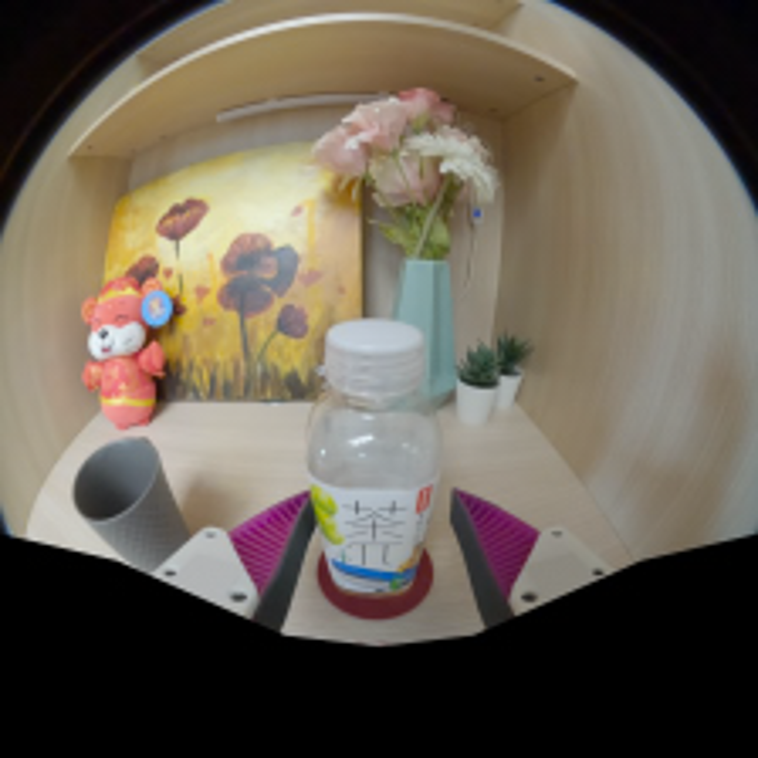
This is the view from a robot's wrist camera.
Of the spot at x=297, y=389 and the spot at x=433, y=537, the spot at x=433, y=537 is lower.
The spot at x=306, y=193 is 30.1 cm above the table.
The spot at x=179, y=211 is 31.1 cm above the table.
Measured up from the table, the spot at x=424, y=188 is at 29.3 cm.
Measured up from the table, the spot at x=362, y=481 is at 13.6 cm.
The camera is 21.9 cm above the table.
